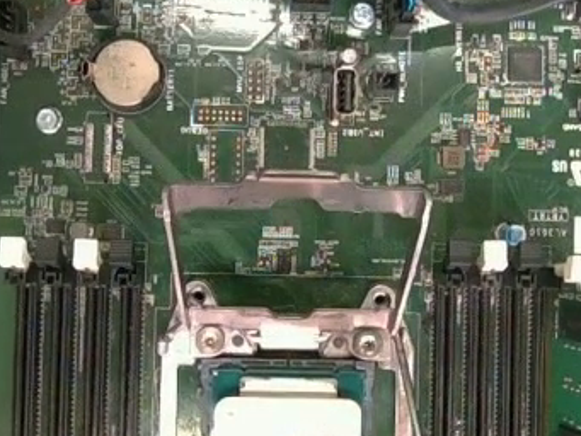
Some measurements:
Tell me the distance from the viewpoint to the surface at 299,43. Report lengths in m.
Approximately 0.208 m
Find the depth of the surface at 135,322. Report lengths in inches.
Approximately 7.9 in
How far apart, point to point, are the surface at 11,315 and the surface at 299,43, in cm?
Approximately 11.9 cm
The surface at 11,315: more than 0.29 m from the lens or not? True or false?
False
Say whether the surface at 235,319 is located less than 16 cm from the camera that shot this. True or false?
False
